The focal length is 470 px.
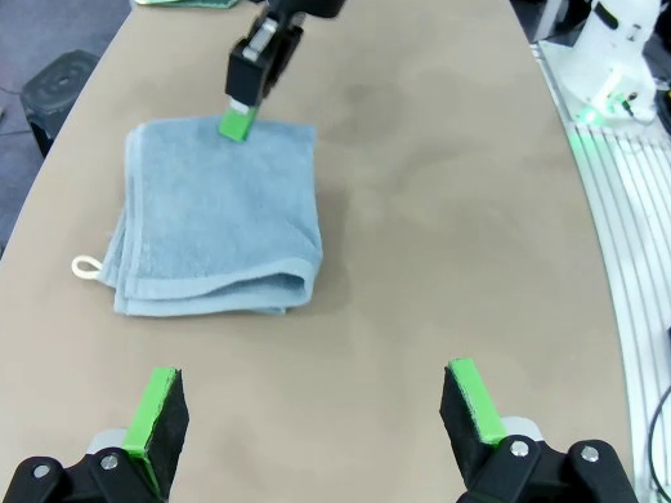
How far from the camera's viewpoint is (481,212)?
435mm

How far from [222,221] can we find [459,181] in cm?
23.6

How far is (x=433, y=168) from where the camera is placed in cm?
46.0

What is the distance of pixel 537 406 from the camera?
1.123 ft

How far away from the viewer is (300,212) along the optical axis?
1.216ft

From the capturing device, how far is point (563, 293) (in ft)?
1.299

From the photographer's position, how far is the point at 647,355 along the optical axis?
1.680 feet

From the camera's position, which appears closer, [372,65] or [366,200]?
[366,200]

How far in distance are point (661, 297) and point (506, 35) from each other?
17.37 inches

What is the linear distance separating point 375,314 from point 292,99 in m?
0.263

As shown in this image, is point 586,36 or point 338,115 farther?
point 586,36

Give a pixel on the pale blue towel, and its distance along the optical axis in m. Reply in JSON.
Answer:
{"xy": [218, 216], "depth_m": 0.366}

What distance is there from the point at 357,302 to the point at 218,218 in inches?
5.20

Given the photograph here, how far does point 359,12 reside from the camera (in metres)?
0.606

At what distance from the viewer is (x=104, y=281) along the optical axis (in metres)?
0.371

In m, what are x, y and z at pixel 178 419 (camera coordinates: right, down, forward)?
(-0.043, 0.046, 0.118)

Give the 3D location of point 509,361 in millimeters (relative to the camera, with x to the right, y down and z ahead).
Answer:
(144, 91, 361)

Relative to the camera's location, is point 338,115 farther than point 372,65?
No
